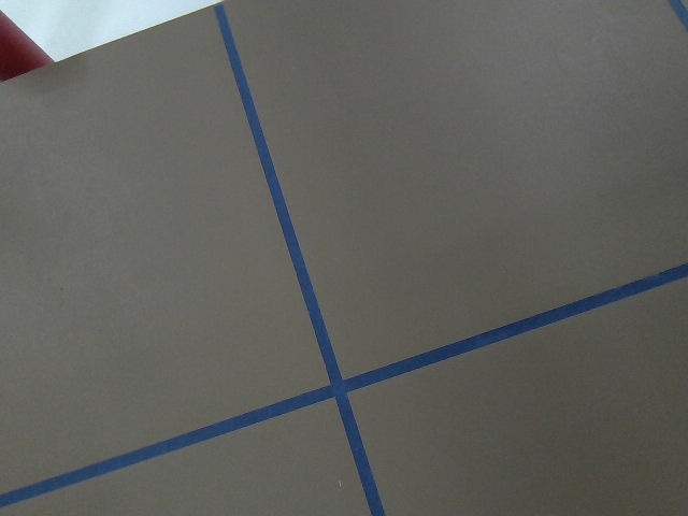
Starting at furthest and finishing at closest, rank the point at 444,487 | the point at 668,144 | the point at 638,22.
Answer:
the point at 638,22 > the point at 668,144 > the point at 444,487

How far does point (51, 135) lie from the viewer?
1.601ft

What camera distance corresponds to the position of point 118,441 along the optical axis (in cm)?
40.9

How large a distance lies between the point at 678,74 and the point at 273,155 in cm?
36.4

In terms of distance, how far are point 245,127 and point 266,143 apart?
0.088ft

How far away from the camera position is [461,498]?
37.1 cm

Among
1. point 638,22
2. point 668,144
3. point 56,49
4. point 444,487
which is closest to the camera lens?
point 444,487

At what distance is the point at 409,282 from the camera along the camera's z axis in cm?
41.5

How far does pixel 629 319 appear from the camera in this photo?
38.9cm

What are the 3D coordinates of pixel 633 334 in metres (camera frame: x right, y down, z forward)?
(0.223, 0.057, 0.386)

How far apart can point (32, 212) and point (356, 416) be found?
355 mm

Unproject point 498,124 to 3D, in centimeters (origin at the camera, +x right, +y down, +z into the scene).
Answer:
(13.5, -12.1, 44.1)

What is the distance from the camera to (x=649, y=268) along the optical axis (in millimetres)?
396

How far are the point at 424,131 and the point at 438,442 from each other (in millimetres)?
262

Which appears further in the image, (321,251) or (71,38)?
(71,38)

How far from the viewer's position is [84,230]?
459mm

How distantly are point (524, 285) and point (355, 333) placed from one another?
0.14 metres

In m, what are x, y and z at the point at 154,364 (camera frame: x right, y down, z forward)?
(-0.160, 0.088, 0.421)

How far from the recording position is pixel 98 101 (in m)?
0.49

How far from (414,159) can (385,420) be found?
22.2 cm

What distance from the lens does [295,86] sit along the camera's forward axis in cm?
47.2

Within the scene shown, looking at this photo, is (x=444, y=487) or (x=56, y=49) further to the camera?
(x=56, y=49)

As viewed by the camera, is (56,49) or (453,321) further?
(56,49)
